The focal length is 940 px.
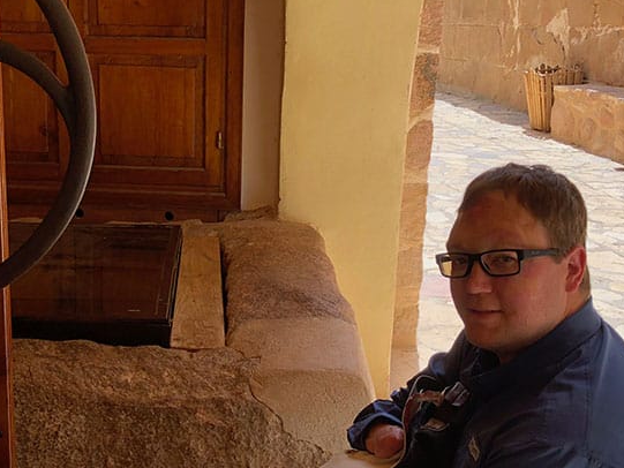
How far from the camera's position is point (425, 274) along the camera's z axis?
20.4 ft

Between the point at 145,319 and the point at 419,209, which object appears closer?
the point at 145,319

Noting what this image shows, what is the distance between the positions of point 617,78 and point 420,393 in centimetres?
1094

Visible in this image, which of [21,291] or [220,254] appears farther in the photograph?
[220,254]

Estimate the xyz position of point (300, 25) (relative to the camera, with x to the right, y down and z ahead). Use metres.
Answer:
(-0.04, -0.76, 3.46)

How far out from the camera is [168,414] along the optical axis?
211cm

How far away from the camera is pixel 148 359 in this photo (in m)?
2.31

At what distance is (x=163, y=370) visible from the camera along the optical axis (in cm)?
225

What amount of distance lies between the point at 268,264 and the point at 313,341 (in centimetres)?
63

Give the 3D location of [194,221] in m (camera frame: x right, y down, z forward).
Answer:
(-0.46, -0.05, 3.64)

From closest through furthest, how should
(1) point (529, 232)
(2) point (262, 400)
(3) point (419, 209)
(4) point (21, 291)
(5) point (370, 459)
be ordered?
(1) point (529, 232) < (5) point (370, 459) < (2) point (262, 400) < (4) point (21, 291) < (3) point (419, 209)

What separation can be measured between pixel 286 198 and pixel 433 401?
6.64ft

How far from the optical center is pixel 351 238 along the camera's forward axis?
366 cm

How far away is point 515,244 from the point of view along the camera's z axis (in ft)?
4.83

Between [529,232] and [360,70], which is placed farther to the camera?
[360,70]

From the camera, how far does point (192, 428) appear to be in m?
2.12

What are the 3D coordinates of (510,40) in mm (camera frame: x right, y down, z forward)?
(3021, -2944, 14672)

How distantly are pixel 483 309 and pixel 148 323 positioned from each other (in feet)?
3.93

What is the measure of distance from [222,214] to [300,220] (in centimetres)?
38

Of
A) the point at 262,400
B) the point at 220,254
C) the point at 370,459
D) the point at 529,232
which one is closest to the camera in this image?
the point at 529,232

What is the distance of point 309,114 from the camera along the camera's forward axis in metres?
3.54

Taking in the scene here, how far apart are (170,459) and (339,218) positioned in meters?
1.69

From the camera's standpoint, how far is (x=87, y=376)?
2191 mm
